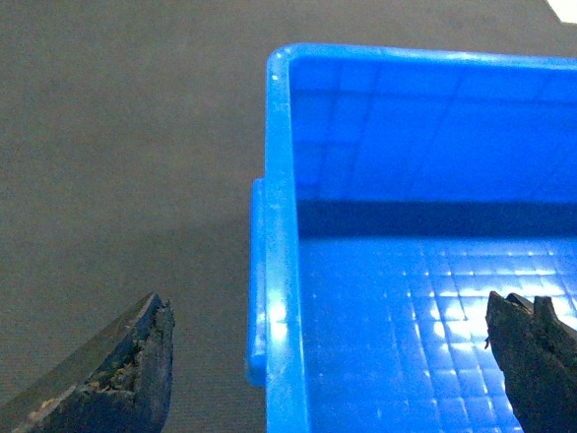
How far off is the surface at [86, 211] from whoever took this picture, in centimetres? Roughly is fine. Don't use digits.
thirty-nine centimetres

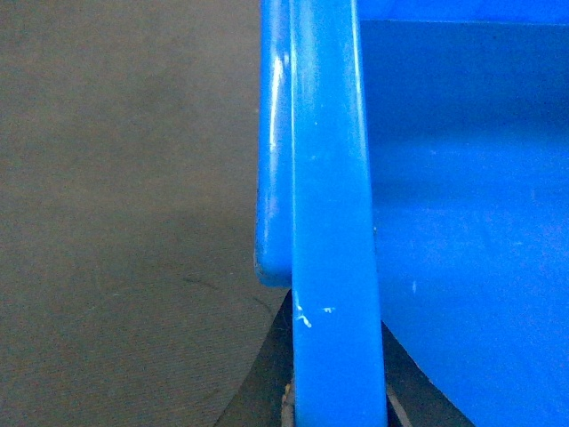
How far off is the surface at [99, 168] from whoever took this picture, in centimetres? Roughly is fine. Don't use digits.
forty-two centimetres

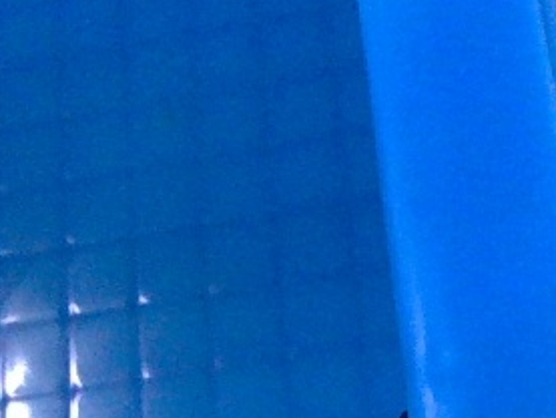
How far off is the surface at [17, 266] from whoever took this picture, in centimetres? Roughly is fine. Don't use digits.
twenty-six centimetres

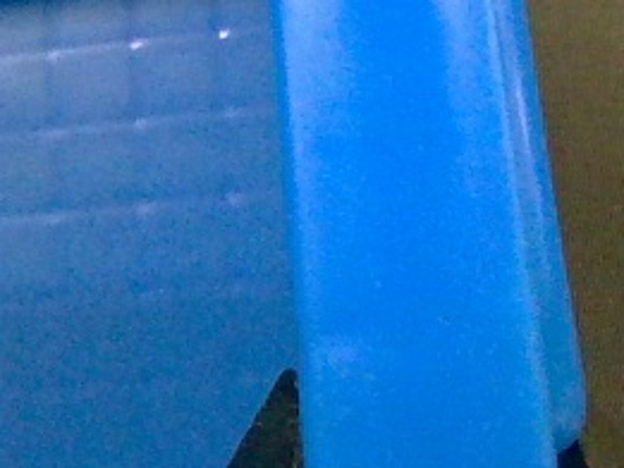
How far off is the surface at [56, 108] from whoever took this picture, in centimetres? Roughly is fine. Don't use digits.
twenty-four centimetres

